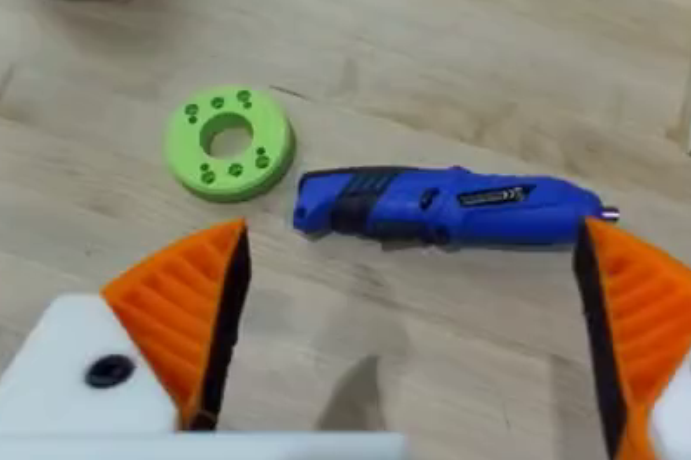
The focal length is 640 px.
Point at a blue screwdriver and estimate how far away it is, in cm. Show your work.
Position in the image: (441, 209)
Edge pixels: (455, 167), (455, 249)
Size in the image = 249 - 167 = 82 px
True size ≈ 5.4 cm
Distance from the camera = focal length × true size / size in the image = 640 × 5.4 / 82 = 42.1 cm
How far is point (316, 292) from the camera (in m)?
0.431
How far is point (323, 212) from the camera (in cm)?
41.9
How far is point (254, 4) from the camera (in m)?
0.526
